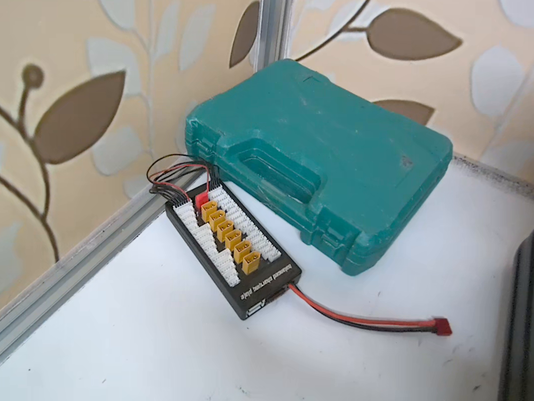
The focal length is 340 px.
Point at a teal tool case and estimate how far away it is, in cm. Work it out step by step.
Position in the image: (329, 158)
Edges: (236, 85), (411, 216)
Span in pixels = √((411 − 236)² + (216 − 85)²) = 219 px
Actual span ≈ 23.3 cm
Depth = focal length × actual span ÷ span in pixels = 340 × 23.3 ÷ 219 = 36.2 cm
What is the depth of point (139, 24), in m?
0.316
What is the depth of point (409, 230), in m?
0.355
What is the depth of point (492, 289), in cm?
31.8
